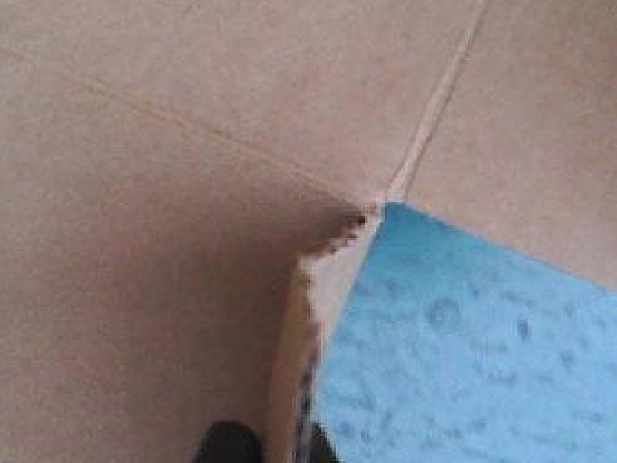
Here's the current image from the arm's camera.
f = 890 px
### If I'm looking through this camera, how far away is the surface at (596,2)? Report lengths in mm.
Close to 257 mm.

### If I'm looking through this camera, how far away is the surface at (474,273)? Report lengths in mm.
Close to 251 mm.

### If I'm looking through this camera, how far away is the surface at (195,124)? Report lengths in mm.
Close to 228 mm.

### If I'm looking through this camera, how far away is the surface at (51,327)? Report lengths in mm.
Close to 220 mm.

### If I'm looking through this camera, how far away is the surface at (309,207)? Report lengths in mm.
Close to 237 mm.

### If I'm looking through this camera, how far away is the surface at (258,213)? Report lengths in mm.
Close to 233 mm.

